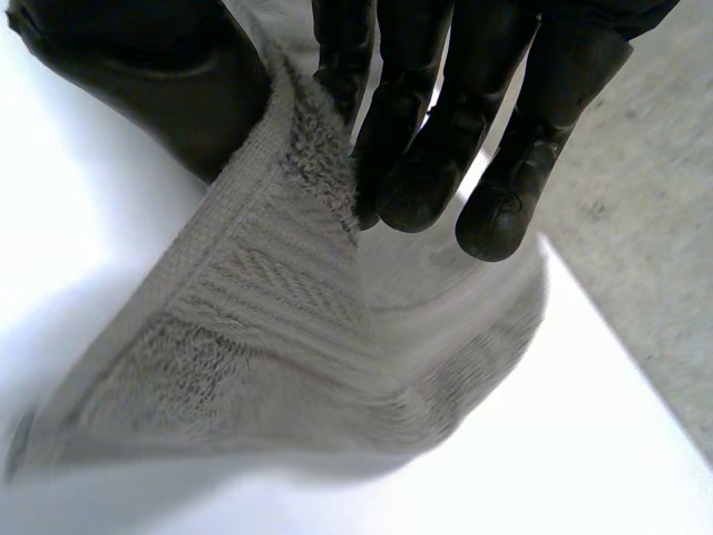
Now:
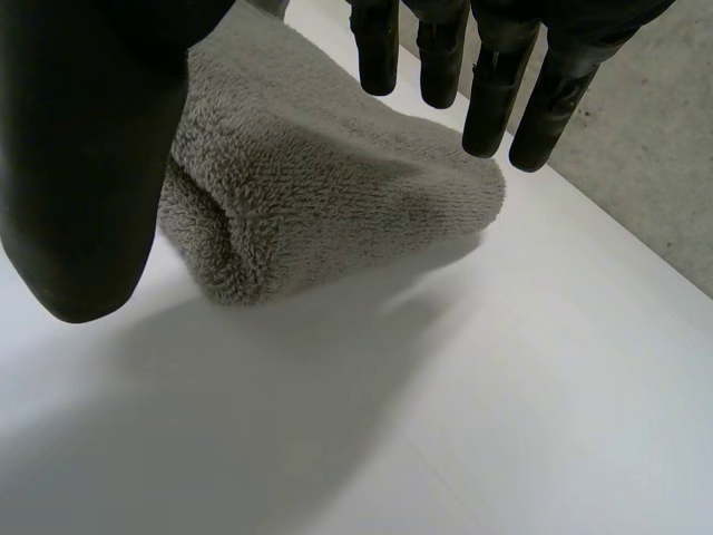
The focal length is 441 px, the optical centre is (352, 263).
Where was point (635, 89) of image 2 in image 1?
[653, 199]
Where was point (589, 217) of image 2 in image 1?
[577, 311]
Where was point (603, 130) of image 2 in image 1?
[613, 229]
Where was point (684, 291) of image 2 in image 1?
[652, 408]
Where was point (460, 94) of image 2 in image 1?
[486, 156]
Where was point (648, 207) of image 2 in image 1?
[639, 315]
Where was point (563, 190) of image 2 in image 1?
[559, 277]
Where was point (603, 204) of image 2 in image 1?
[596, 300]
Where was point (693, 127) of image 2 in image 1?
[699, 251]
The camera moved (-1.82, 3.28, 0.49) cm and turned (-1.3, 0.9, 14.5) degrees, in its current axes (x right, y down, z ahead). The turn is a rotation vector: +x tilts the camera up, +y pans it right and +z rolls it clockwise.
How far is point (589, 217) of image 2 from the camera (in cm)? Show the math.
In image 1: (577, 311)
Lens distortion: small
With the camera's turn undone = (577, 311) rotated by (1.3, -0.9, -14.5) degrees = (572, 244)
Parallax in y = 244 - 217 = 27 px
Pixels from centre = 244 - 263 = -19 px
Depth = (focal length × move down - pixels from centre × move ahead) / parallax = (441 × 3.28 - (-19) × 0.49) / 27 = (1446.48 - (-9.31)) / 27 = 1455.79 / 27 = 53.9 cm
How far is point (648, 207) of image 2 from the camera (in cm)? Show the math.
In image 1: (639, 315)
Lens distortion: small
With the camera's turn undone = (639, 315) rotated by (1.3, -0.9, -14.5) degrees = (632, 233)
Parallax in y = 233 - 207 = 26 px
Pixels from centre = 233 - 263 = -30 px
Depth = (focal length × move down - pixels from centre × move ahead) / parallax = (441 × 3.28 - (-30) × 0.49) / 26 = (1446.48 - (-14.7)) / 26 = 1461.18 / 26 = 56.2 cm
